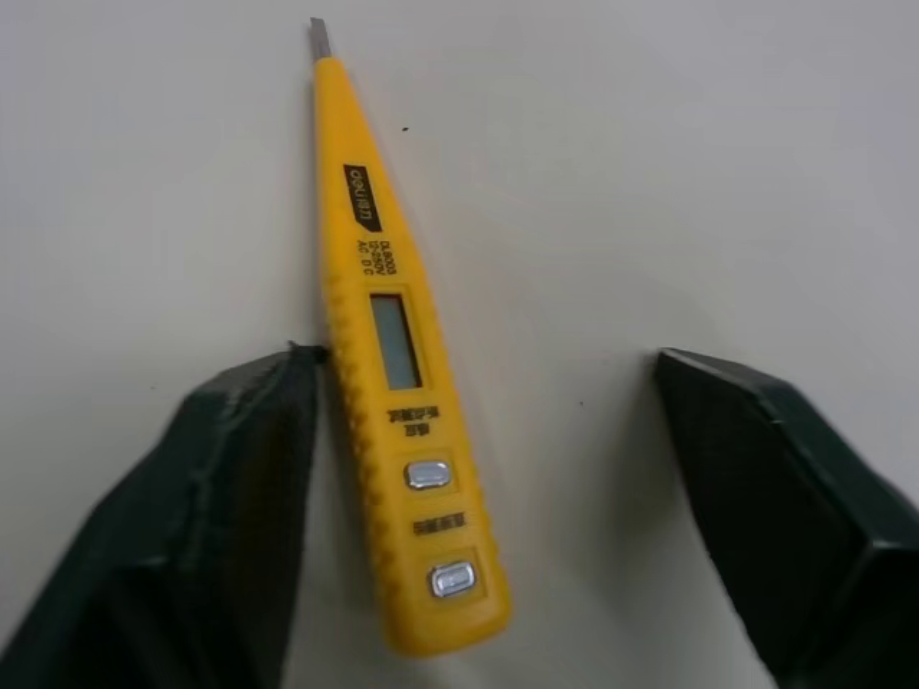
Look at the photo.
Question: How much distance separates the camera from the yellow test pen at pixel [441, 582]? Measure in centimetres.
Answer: ~7.7 centimetres.

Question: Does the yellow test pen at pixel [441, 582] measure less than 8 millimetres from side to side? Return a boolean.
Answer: False

